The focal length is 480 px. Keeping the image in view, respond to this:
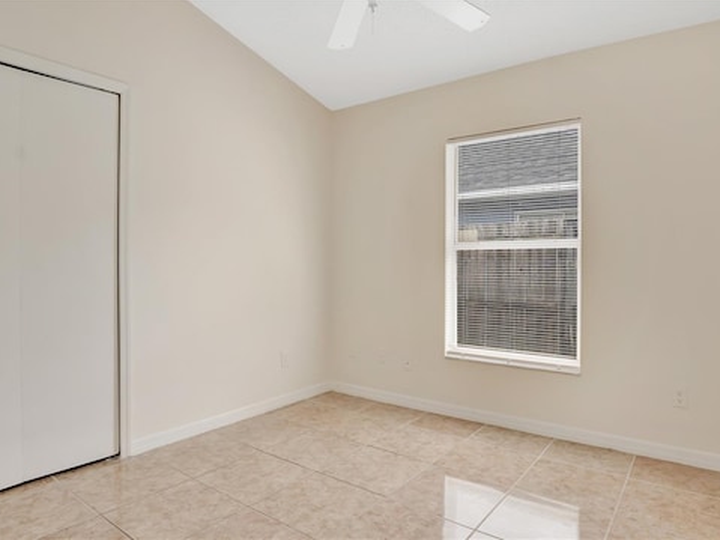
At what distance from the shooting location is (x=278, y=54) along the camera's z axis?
3.73 meters

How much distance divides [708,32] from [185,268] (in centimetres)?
350

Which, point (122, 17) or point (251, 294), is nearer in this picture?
point (122, 17)

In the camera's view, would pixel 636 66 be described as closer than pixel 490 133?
Yes

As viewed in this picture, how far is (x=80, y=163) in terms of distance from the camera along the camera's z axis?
9.16 ft

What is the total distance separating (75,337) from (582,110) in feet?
11.3

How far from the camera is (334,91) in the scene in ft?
13.5

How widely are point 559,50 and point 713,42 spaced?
834 millimetres

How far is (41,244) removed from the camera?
2.64m

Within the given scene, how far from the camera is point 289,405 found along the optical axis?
160 inches

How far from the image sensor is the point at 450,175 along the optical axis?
3.82 metres

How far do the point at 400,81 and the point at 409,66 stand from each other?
23 cm

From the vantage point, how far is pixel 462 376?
146 inches

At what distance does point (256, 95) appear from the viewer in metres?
3.80

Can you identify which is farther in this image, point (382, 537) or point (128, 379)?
point (128, 379)

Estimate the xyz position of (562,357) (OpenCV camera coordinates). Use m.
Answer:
(1.40, 0.60, 3.34)

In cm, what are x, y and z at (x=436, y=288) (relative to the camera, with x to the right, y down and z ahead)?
(61, 14, 386)

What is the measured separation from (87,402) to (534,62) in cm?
360

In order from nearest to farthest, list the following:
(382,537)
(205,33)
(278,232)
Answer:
(382,537) < (205,33) < (278,232)

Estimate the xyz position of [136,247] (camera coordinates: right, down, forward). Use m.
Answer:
(-1.40, -0.14, 3.03)

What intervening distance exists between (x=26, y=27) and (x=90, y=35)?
0.34m

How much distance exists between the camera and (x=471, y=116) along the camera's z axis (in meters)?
3.65

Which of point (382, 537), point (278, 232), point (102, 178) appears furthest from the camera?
point (278, 232)
